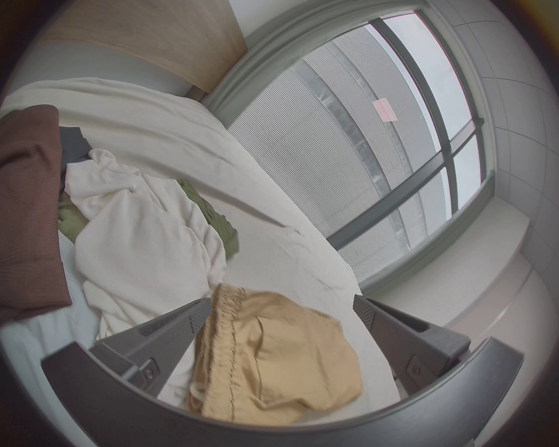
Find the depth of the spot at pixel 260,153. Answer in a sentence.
The spot at pixel 260,153 sits 1.05 m from the camera.
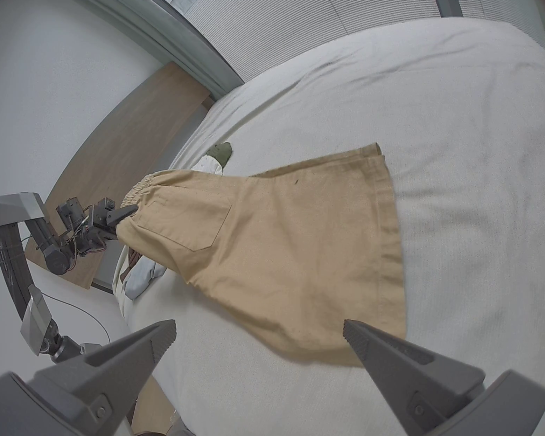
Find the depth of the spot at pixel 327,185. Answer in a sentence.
The spot at pixel 327,185 sits 0.26 m from the camera.
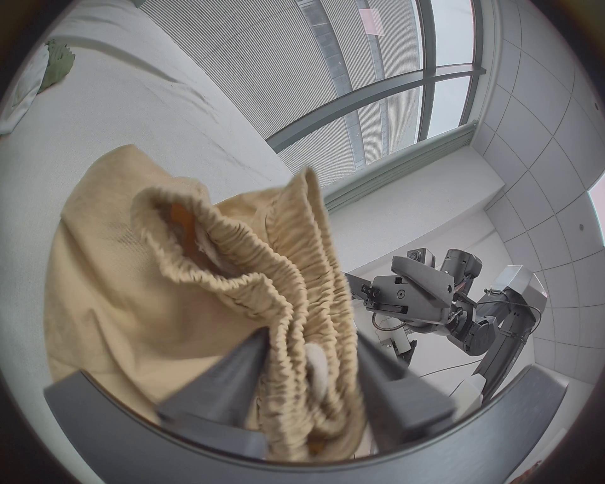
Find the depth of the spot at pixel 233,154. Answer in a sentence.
The spot at pixel 233,154 sits 0.43 m from the camera.
